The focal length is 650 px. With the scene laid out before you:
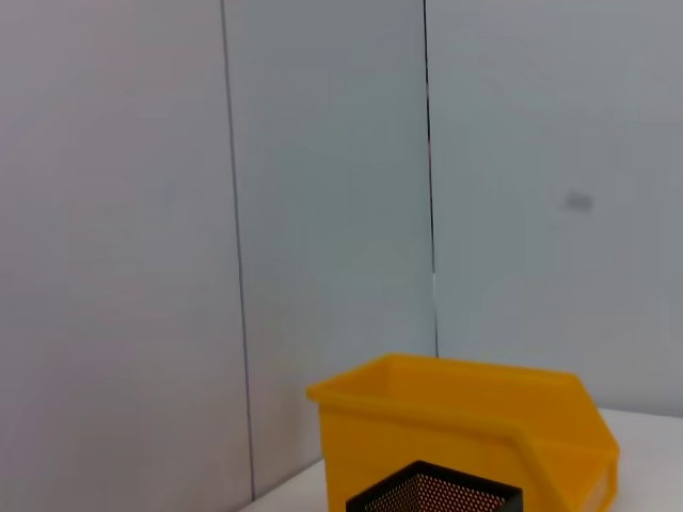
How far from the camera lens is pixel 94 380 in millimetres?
480

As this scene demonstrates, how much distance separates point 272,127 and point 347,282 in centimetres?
20.5

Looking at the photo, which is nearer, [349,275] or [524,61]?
[349,275]

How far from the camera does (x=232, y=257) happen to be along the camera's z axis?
1.946 ft

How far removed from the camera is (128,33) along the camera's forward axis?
1.643 feet

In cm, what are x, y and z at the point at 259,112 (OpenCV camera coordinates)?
(-7.1, -14.0, 62.3)

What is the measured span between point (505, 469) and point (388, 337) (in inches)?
14.86

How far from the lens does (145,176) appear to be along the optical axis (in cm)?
51.5

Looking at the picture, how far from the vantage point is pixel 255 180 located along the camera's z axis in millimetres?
618

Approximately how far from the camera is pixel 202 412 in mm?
567

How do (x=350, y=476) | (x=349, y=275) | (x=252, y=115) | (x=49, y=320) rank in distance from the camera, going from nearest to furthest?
(x=49, y=320) → (x=350, y=476) → (x=252, y=115) → (x=349, y=275)

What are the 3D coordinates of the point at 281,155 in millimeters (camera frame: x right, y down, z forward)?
(-53, -104, 648)

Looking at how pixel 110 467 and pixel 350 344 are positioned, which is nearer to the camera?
pixel 110 467

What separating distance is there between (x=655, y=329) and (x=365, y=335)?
35.4 centimetres

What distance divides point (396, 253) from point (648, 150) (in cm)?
32.2

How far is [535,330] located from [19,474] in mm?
647

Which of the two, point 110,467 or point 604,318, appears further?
point 604,318

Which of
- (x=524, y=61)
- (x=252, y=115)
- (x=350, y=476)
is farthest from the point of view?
(x=524, y=61)

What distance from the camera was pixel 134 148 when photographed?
506mm

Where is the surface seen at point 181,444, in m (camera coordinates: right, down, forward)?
(-0.128, 0.156, 0.548)

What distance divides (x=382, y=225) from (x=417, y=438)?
363mm

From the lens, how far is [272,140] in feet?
2.092

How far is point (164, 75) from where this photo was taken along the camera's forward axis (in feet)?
1.738
